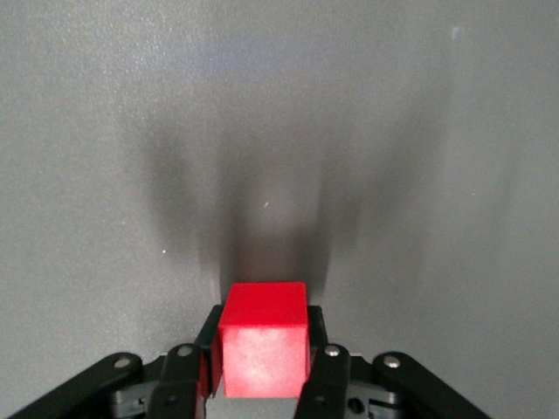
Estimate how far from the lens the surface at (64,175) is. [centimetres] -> 13.7
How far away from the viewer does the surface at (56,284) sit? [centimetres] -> 14.8
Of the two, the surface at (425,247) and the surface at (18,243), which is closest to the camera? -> surface at (18,243)
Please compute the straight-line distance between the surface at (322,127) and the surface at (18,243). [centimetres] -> 13.8
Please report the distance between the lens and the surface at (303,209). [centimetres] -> 15.6
